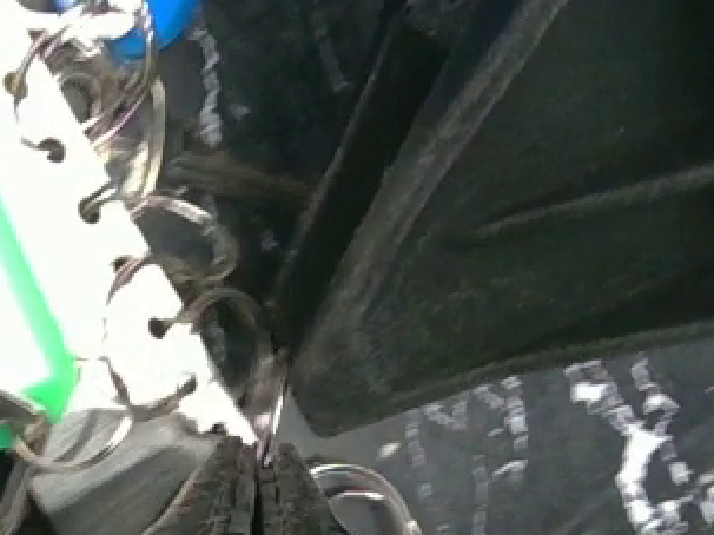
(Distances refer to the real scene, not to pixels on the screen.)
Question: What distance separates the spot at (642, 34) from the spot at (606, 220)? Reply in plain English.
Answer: Looks like 2.3 centimeters.

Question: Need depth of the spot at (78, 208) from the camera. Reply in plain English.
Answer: Close to 14.4 centimeters.

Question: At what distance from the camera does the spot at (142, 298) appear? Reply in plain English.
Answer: The depth is 15.0 centimeters.

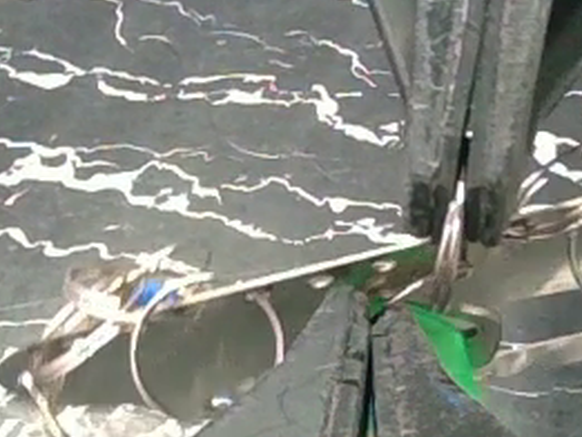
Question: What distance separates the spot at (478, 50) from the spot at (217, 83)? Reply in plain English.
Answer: Looks like 34.7 centimeters.

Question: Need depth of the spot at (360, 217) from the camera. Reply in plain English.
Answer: Close to 39.9 centimeters.

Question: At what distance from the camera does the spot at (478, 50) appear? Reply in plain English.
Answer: The depth is 12.0 centimeters.

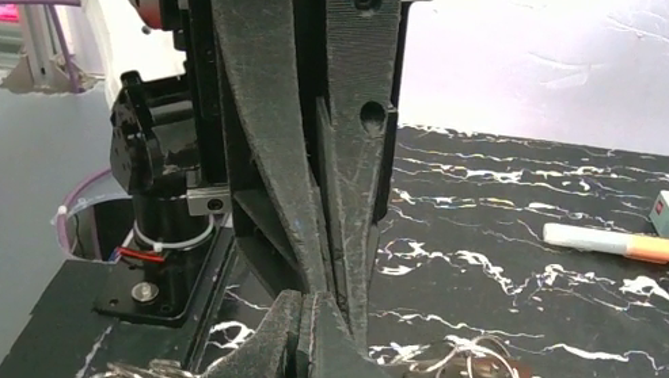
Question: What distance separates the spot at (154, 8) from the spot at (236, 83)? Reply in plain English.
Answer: Looks like 14.8 centimeters.

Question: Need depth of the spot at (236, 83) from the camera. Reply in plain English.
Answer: Close to 16.8 centimeters.

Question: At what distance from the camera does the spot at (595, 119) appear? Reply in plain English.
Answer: The depth is 73.5 centimeters.

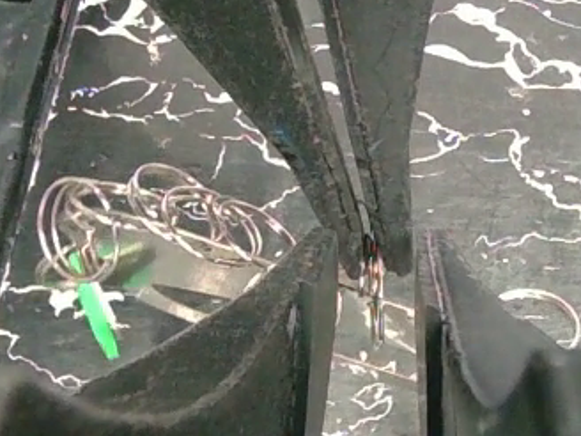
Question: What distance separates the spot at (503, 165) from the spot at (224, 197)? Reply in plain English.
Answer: Looks like 12.3 centimeters.

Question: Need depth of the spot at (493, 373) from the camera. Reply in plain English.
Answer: Close to 7.6 centimeters.

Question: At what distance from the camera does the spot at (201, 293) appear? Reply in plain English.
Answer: The depth is 31.1 centimeters.

